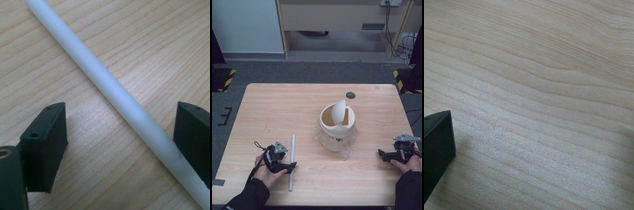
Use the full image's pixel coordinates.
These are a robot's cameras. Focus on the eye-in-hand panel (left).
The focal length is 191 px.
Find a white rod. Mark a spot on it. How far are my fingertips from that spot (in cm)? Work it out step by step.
Where the fingertips would meet: at (116, 117), depth ≈ 11.4 cm
White rod: at (125, 105), depth ≈ 11.3 cm
Forward = object depth - fingertip depth = 11.3 - 11.4 = -0.1 cm
Right of the fingertips ≈ 0.5 cm
Down from the fingertips ≈ -0.7 cm
Total distance = √(forward² + right² + down²) = √((-0.1)² + 0.5² + (-0.7)²) = 0.9 cm
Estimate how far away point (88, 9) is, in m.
0.144
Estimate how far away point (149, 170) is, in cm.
11.0
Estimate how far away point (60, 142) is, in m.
0.084
